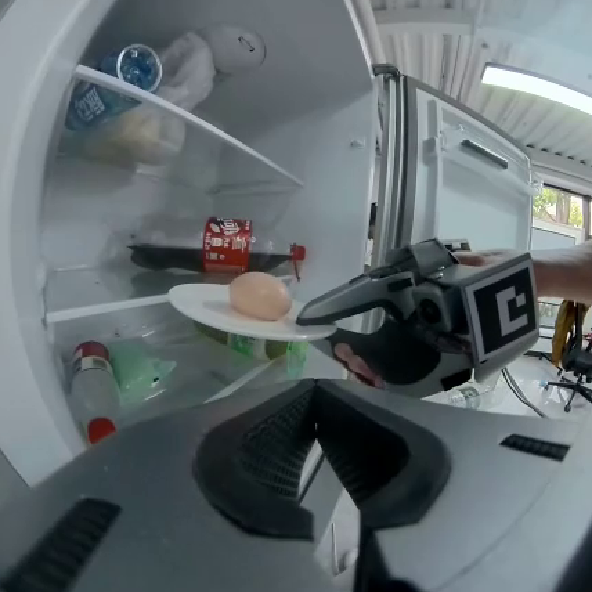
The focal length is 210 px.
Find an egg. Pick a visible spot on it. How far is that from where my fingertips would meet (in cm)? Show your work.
Where the fingertips would meet: at (332, 375), depth ~ 11.0 cm
Egg: at (260, 296), depth ~ 17.1 cm
Forward = object depth - fingertip depth = 17.1 - 11.0 = 6.1 cm
Right of the fingertips ~ -5.6 cm
Down from the fingertips ~ -3.9 cm
Total distance = sqrt(forward**2 + right**2 + down**2) = sqrt(6.1**2 + (-5.6)**2 + (-3.9)**2) = 9.2 cm
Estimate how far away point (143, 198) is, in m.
0.352
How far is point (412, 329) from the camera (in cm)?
16.4
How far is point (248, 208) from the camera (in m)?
0.483
